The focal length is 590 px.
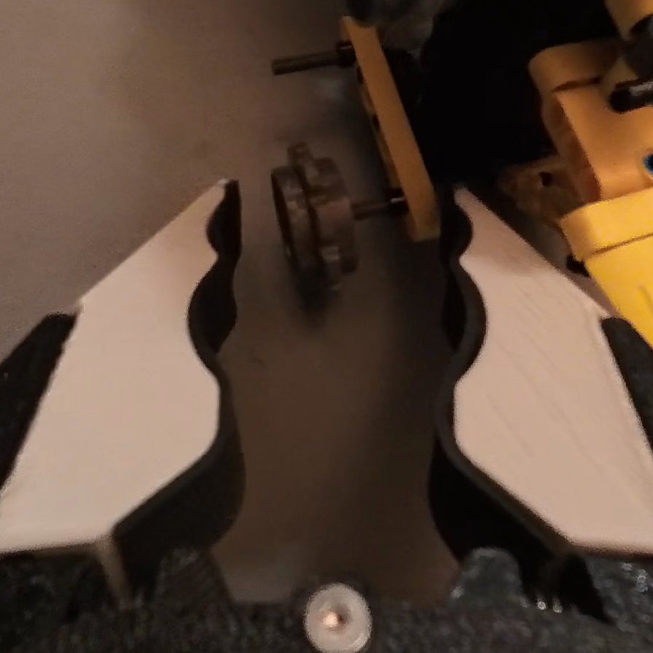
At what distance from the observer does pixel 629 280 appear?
0.095m

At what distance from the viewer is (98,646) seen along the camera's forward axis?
0.055m

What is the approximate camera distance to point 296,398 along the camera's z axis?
0.162 m

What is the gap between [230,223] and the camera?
123 mm

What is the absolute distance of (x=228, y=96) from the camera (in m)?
0.180

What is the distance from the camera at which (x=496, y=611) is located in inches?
2.20

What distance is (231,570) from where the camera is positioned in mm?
153
